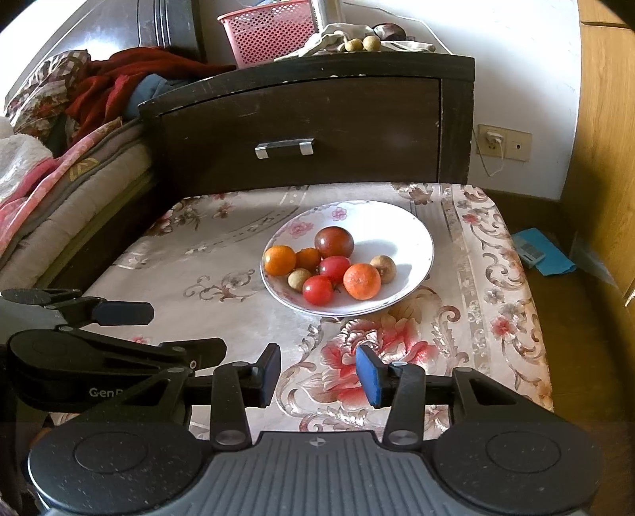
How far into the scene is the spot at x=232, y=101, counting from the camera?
37.8 cm

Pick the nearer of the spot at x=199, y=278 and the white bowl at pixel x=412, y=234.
the white bowl at pixel x=412, y=234

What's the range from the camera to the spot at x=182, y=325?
31.2 cm

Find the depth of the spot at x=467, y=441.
5.1 cm

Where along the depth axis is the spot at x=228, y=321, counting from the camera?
30.9 cm

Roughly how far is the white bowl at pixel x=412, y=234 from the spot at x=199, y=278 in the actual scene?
27.1 cm

